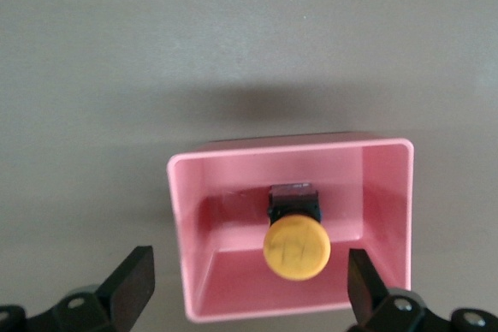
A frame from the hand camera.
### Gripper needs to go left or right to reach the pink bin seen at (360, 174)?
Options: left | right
right

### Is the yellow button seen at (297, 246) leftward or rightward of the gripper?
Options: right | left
right

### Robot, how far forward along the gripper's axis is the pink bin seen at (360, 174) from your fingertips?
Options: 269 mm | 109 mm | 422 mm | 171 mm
109 mm

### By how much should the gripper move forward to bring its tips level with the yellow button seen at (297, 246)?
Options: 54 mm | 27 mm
27 mm

